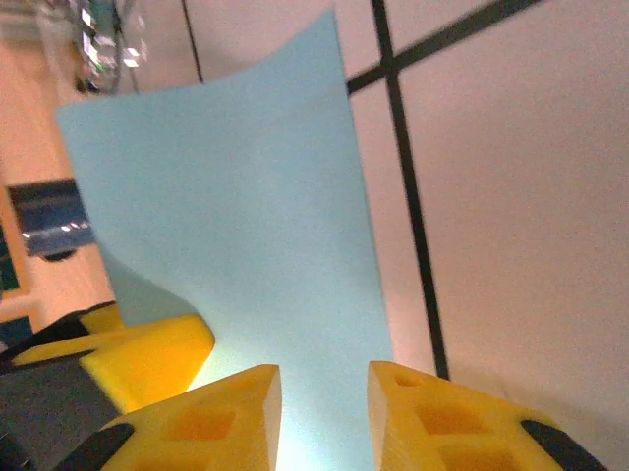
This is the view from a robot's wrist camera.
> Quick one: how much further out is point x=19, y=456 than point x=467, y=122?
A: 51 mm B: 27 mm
A: 51 mm
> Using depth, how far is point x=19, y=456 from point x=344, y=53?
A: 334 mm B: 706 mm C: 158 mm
C: 158 mm
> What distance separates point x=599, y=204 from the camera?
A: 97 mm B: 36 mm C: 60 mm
C: 60 mm
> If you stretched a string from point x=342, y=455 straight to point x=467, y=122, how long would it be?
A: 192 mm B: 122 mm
B: 122 mm
